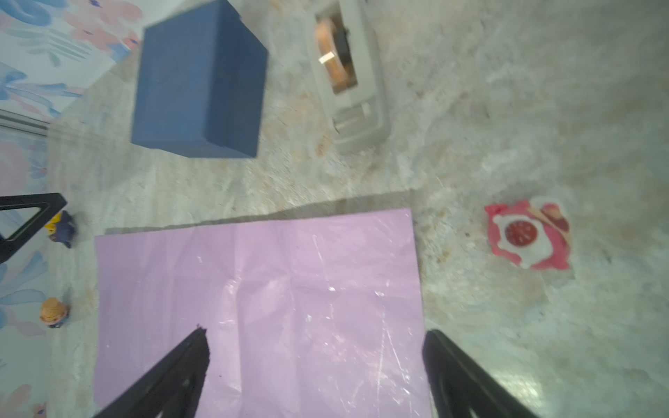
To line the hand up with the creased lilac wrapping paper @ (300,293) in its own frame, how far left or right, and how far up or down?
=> Left by 2.2 centimetres, down by 10.1 centimetres
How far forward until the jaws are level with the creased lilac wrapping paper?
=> ~12.5 centimetres
